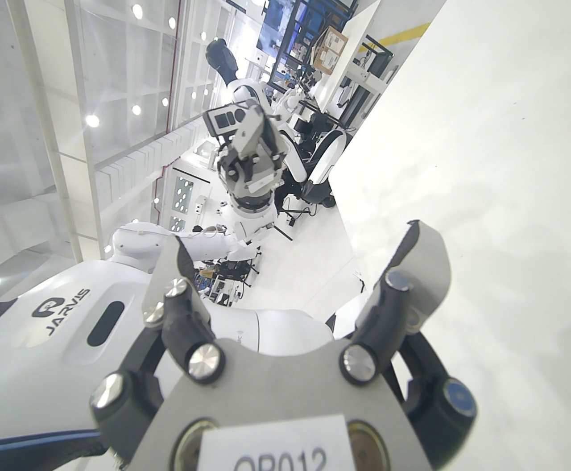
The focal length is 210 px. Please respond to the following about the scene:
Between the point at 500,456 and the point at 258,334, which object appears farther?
the point at 258,334

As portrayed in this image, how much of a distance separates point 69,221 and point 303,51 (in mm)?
5054

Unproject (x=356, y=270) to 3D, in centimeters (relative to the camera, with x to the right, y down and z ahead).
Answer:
(50.7, 32.8, 148.9)

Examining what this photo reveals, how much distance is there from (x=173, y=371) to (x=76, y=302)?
0.624 ft

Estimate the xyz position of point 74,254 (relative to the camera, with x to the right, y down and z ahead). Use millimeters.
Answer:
(-4411, 580, 4052)

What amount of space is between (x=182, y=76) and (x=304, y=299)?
5679 millimetres

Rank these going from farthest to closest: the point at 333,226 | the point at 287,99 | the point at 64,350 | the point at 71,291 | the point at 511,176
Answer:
the point at 333,226 > the point at 287,99 > the point at 71,291 > the point at 64,350 > the point at 511,176

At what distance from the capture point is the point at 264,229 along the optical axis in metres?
0.40

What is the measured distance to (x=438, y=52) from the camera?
0.37 m

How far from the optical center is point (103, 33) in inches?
123.02

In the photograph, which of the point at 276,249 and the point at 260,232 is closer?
the point at 260,232

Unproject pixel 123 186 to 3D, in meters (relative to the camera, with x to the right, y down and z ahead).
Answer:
(-3.515, -0.838, 4.229)

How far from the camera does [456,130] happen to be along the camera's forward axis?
28.2 cm

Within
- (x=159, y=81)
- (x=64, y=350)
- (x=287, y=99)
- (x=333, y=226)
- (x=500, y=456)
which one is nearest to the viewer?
(x=500, y=456)

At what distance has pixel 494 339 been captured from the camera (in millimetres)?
173

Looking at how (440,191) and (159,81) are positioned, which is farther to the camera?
(159,81)

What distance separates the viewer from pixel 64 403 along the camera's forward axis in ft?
0.83

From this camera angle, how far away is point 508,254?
0.608 ft

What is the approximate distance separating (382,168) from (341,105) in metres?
2.63

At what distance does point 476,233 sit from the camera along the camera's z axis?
21.5 centimetres

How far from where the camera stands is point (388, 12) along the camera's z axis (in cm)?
231.9

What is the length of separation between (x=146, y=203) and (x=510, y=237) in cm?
646.5

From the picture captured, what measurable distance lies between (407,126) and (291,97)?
3.926 ft
